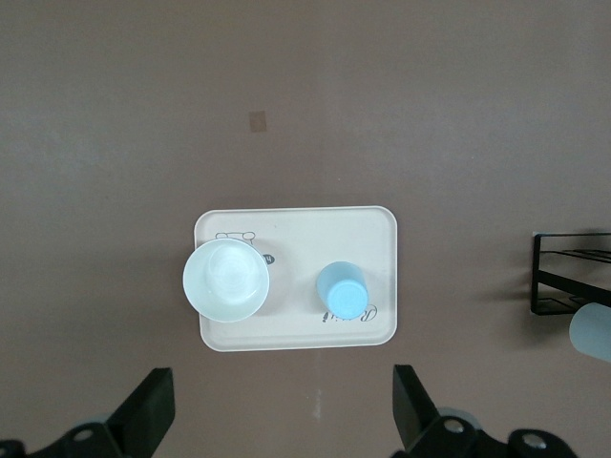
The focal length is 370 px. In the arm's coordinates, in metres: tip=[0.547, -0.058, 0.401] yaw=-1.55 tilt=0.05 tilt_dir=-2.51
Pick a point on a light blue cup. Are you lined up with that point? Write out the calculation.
Light blue cup: at (340, 281)
Where the gripper would land: (294, 239)
Offset right in the image ≈ 0.061 m
Offset up in the image ≈ -0.045 m
Image right, in the arm's axes = (cos(yaw), sin(yaw)) = (cos(-1.55), sin(-1.55)) = (0.021, -1.000)
Image up, in the arm's axes = (-sin(yaw), cos(yaw)) = (1.000, 0.021)
Move = offset right × image right + offset up × image up = 0.061 × (0.021, -1.000) + (-0.045) × (1.000, 0.021) = (-0.044, -0.062) m
Goal = tip + move = (0.547, -0.058) + (-0.044, -0.062) = (0.503, -0.120) m
Distance to move = √((-0.044)² + (-0.062)²) = 0.076 m
Lined up (within 0.02 m)? 0.076 ≥ 0.02, so no
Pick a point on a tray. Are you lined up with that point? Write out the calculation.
Tray: at (298, 240)
Where the gripper would land: (294, 239)
Offset right in the image ≈ 0.006 m
Offset up in the image ≈ -0.002 m
Image right, in the arm's axes = (cos(yaw), sin(yaw)) = (cos(-1.55), sin(-1.55)) = (0.021, -1.000)
Image up, in the arm's axes = (-sin(yaw), cos(yaw)) = (1.000, 0.021)
Move = offset right × image right + offset up × image up = 0.006 × (0.021, -1.000) + (-0.002) × (1.000, 0.021) = (-0.002, -0.006) m
Goal = tip + move = (0.547, -0.058) + (-0.002, -0.006) = (0.545, -0.064) m
Distance to move = √((-0.002)² + (-0.006)²) = 0.006 m
Lined up (within 0.02 m)? 0.006 < 0.02, so yes
